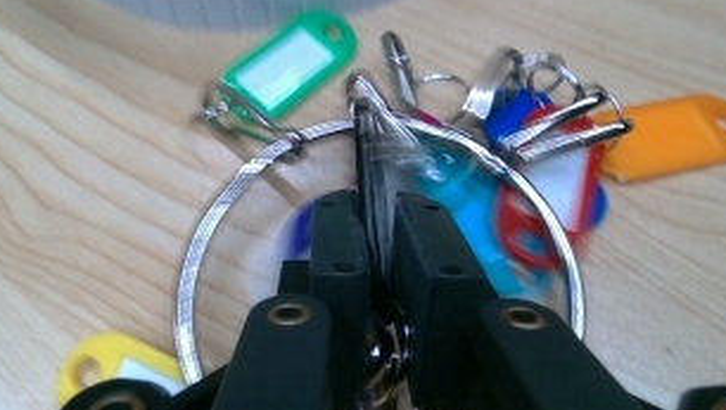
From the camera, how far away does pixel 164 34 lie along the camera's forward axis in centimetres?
16.4

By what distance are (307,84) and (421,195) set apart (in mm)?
62

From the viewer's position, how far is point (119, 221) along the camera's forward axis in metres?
0.129

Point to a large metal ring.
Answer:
(214, 221)

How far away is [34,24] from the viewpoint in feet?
0.544

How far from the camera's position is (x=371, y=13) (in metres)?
0.170

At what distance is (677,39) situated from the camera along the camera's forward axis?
167 mm

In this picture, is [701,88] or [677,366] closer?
[677,366]

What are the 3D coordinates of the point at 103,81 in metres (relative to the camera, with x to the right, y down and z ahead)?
(-0.079, -0.038, 0.153)

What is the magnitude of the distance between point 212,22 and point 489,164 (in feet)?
0.322

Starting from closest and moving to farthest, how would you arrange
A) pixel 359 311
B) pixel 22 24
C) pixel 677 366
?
pixel 359 311 → pixel 677 366 → pixel 22 24

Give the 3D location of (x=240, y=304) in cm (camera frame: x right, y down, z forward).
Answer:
(-2.9, 2.3, 11.9)

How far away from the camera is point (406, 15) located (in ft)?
0.558

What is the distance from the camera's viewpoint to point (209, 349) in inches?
4.48

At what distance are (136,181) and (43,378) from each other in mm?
53

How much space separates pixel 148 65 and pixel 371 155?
0.086 m

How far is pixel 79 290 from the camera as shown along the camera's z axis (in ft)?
0.393

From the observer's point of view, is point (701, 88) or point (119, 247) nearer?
point (119, 247)
